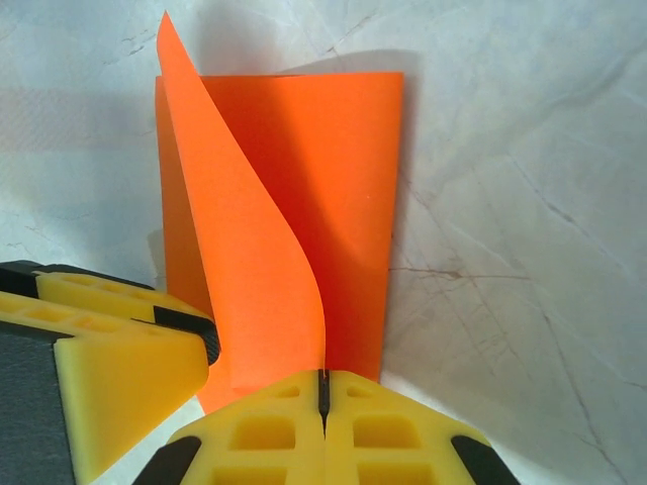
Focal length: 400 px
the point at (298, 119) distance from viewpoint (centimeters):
9.6
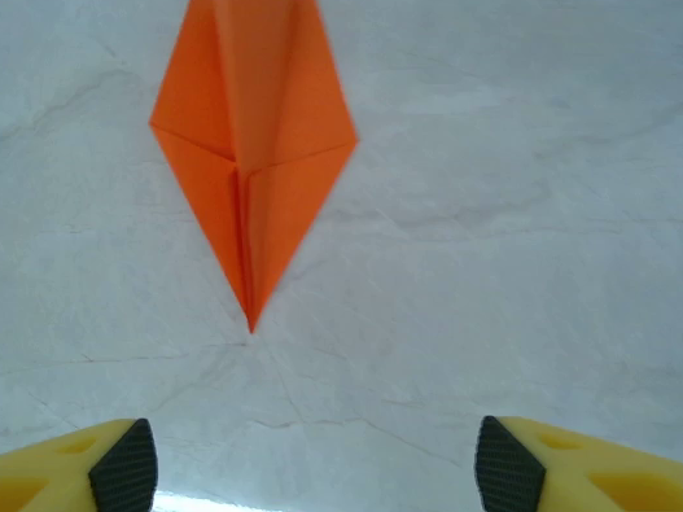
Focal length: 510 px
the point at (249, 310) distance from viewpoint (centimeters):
30.3
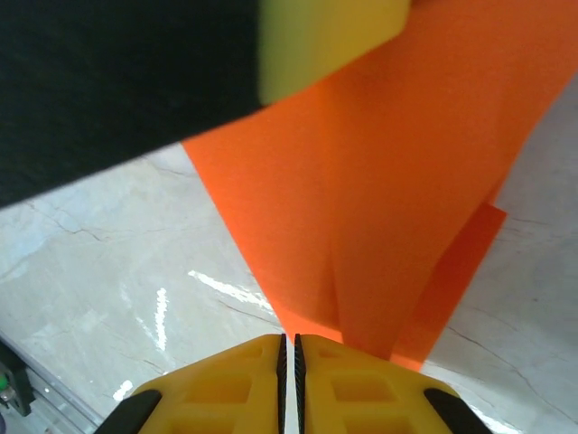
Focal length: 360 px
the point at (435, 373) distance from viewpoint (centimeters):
9.3
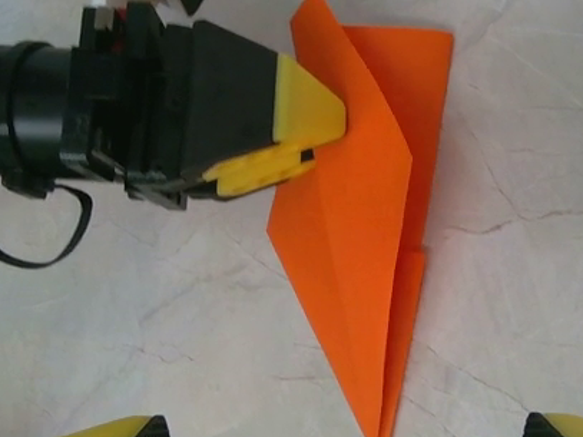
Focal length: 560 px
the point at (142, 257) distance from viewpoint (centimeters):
38.2
